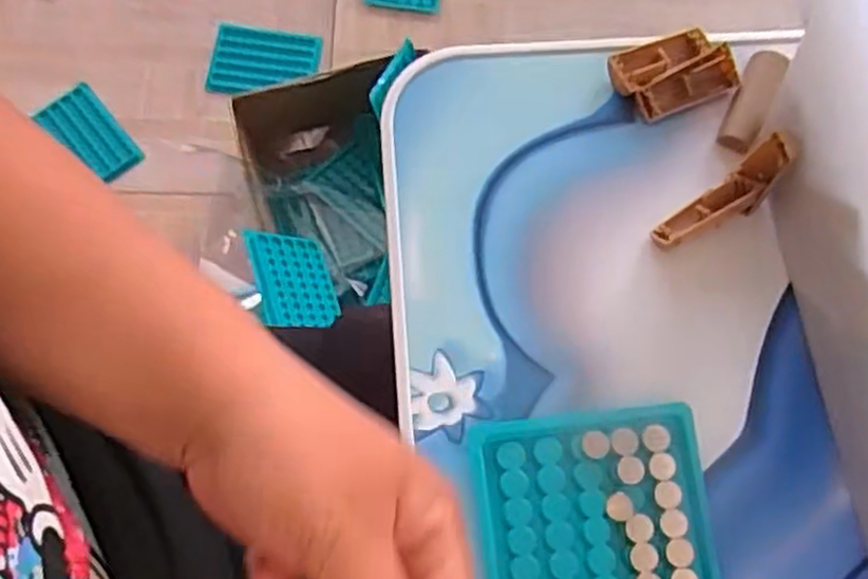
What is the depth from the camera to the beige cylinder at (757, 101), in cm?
36.0
